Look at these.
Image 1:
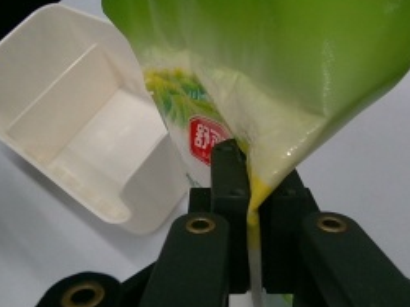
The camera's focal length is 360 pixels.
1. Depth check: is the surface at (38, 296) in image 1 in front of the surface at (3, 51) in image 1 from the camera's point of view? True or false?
True
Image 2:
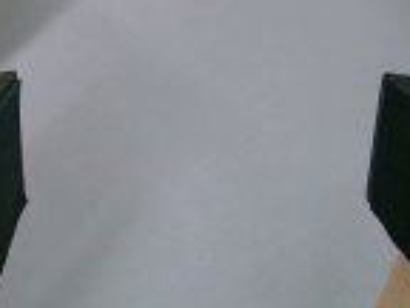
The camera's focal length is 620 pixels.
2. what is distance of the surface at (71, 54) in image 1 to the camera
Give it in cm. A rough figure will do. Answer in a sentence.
It's roughly 41 cm from the lens.
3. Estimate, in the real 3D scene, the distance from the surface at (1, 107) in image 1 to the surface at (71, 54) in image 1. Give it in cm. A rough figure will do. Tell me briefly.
Close to 9 cm.
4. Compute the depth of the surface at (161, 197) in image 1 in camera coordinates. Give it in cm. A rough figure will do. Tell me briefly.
Looks like 28 cm.
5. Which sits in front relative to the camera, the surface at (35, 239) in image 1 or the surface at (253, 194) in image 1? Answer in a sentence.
The nearer one is the surface at (253, 194) in image 1.
